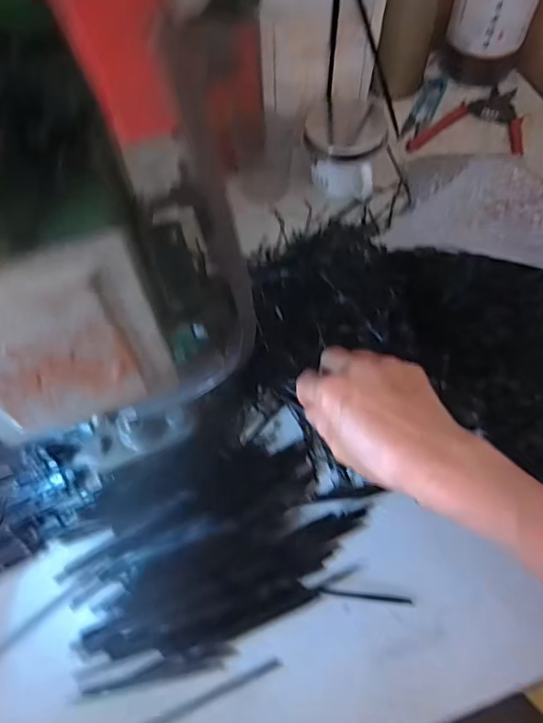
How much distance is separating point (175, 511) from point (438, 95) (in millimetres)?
510

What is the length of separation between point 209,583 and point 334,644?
0.09 m

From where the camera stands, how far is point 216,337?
12.51 inches

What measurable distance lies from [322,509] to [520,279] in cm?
22.2

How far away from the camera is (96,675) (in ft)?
1.12

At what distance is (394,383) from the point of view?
31.3 cm

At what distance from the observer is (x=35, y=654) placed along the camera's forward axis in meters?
0.35

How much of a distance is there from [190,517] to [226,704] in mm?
115

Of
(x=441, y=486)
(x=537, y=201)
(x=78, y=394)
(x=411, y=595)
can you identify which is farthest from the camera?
(x=537, y=201)

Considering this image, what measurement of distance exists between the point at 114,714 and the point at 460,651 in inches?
8.68

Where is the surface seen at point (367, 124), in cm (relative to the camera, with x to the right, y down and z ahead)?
(9.8, -24.1, 54.1)

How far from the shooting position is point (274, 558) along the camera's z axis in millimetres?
367

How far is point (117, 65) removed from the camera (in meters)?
0.12

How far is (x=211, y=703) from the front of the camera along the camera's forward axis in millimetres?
336

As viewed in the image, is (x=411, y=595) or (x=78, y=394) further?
(x=411, y=595)

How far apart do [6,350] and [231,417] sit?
235mm

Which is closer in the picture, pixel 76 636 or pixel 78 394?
pixel 78 394

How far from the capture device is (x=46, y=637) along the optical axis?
0.35 m

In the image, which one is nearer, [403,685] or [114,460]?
[403,685]

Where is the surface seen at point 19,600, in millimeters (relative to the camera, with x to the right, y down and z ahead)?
(-171, 163, 364)

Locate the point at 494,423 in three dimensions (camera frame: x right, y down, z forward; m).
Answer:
(0.166, 0.046, 0.398)

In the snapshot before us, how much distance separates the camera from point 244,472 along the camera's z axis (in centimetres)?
39.4

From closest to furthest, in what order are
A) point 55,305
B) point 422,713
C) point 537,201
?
1. point 55,305
2. point 422,713
3. point 537,201
